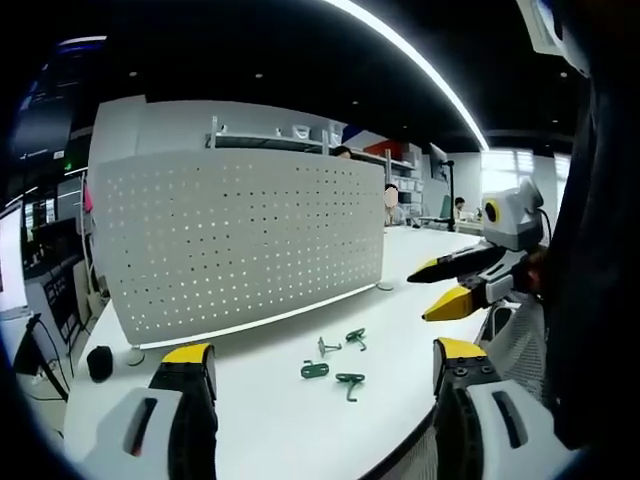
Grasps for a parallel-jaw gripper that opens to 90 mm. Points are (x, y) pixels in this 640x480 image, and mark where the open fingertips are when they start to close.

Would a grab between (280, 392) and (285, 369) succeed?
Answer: No

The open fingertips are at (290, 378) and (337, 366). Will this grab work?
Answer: Yes

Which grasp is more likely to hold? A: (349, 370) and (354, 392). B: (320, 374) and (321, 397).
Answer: A

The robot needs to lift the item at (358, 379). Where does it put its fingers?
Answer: [[331, 380], [367, 381]]

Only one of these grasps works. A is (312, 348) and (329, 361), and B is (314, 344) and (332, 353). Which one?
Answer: B

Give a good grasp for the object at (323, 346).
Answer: [[315, 341], [333, 353]]

